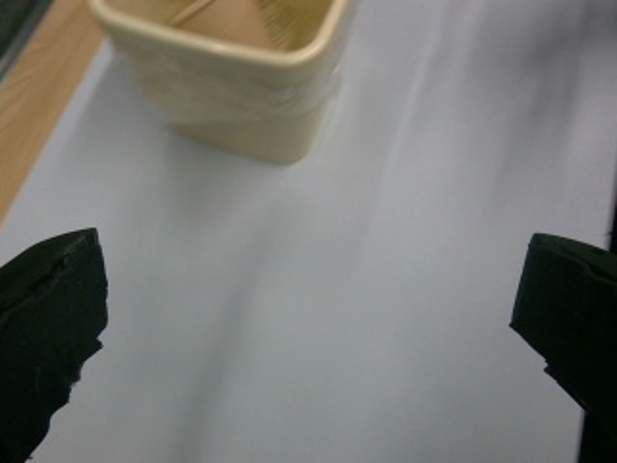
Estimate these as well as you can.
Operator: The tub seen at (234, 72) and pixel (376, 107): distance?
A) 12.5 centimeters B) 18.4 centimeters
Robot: B
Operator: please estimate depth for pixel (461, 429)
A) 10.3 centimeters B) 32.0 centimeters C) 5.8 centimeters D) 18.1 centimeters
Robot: B
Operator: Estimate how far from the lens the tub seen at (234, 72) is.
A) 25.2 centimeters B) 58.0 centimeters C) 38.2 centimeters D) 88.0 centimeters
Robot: A
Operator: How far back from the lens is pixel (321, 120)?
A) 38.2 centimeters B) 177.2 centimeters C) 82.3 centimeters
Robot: A
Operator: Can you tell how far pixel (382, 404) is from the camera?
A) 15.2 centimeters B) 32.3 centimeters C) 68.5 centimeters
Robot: B
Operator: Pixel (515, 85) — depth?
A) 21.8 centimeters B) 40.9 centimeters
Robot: B
